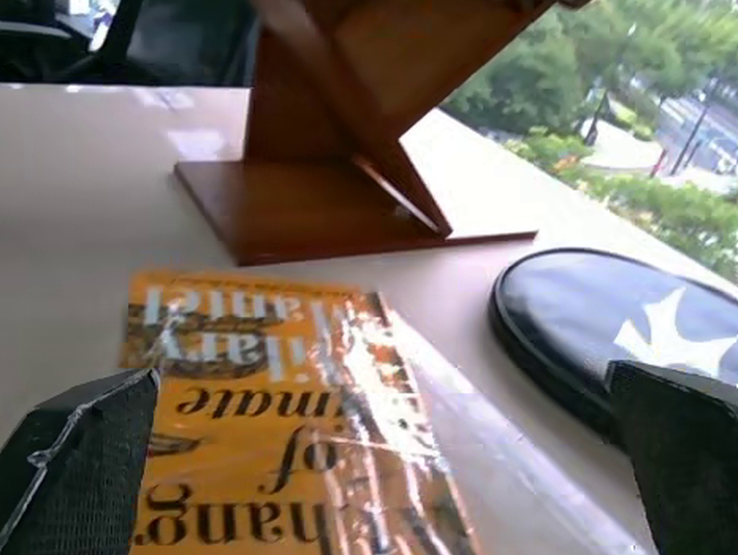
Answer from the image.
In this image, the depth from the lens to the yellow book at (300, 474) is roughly 0.228 m.
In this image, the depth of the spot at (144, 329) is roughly 0.279 m.
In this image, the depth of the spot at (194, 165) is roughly 0.524 m.
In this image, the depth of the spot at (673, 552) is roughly 0.085 m.
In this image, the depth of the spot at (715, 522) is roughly 0.075 m.
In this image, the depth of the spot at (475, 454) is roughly 0.314 m.
